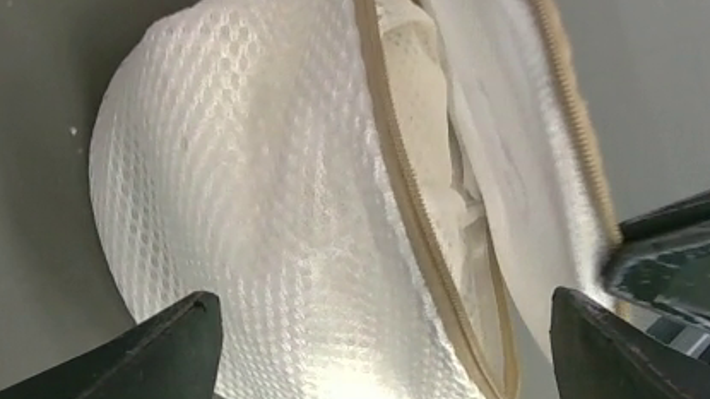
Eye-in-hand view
**To get the tan zipper located at (416,214) onto the bag located at (341,149), is the required image direction down or up?**
Up

**Tell me if the fingertips are on the left or right side of the bag located at (341,149) as seen in the image.**
Right

**In the direction the gripper is pointing, would moving 2 cm take the fingertips beyond the bag located at (341,149)?**
No

**Say the robot moves its gripper 3.2 cm forward in the direction it's pointing. Would the fingertips end up past where they'd be level with the tan zipper located at (416,214)?**
Yes

